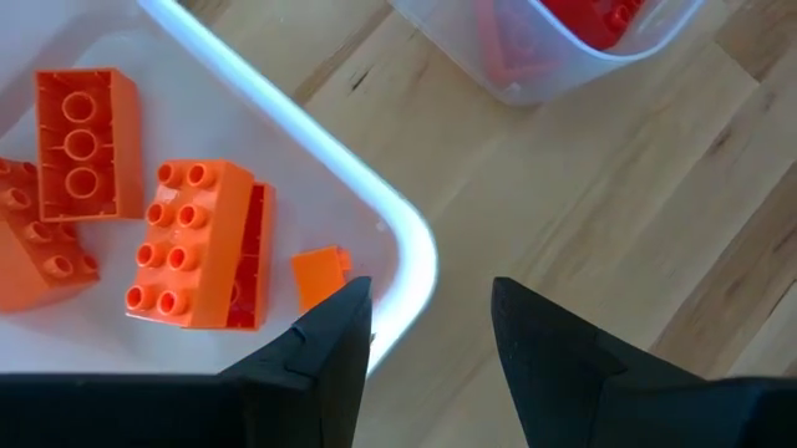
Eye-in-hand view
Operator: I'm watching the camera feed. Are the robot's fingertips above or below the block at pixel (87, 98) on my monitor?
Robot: Below.
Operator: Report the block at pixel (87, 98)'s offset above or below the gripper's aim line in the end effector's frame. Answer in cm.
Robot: Up: 4.9 cm.
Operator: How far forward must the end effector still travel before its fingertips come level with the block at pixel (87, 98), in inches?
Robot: 3.3 in.
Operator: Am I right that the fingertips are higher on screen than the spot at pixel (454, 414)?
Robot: Yes.
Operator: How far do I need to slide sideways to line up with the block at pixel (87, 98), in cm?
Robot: Left: 14.5 cm.
